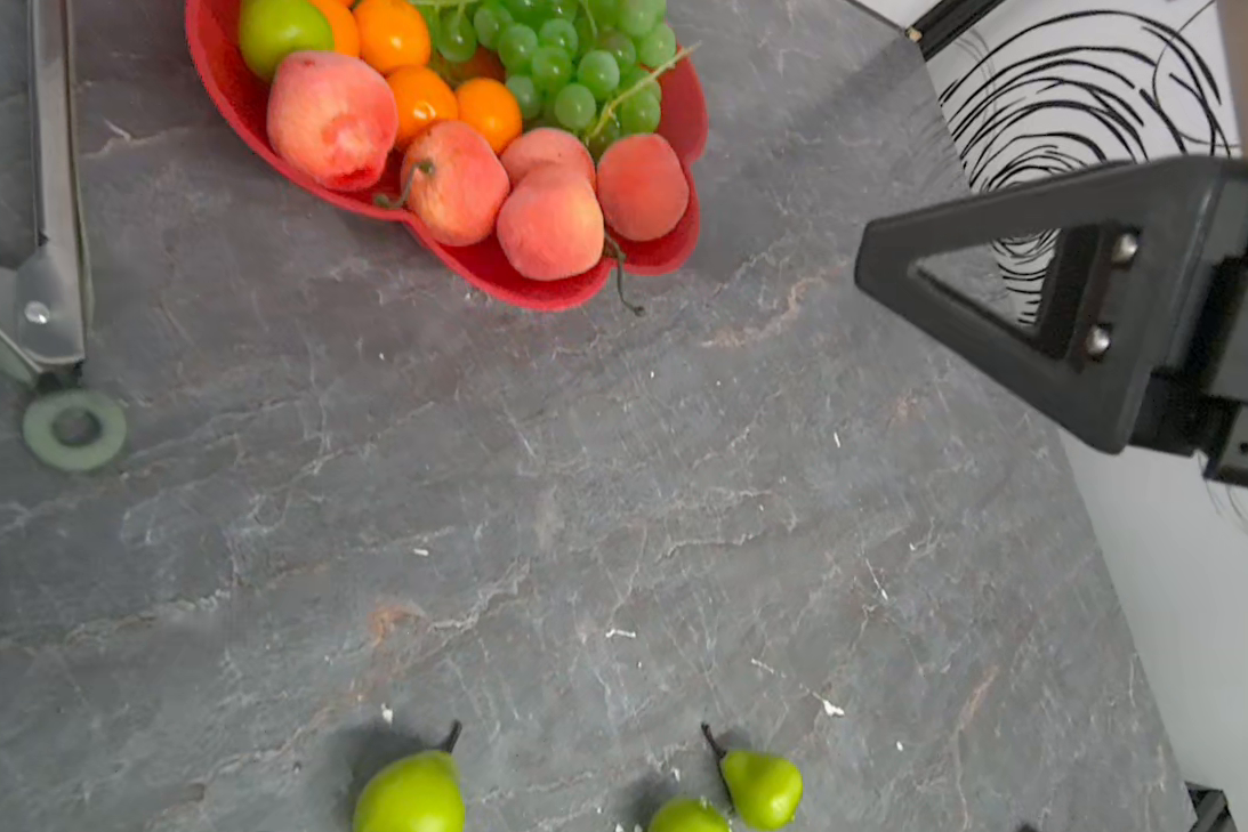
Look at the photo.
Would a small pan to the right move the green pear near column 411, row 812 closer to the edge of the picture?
Yes.

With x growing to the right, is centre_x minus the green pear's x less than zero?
No.

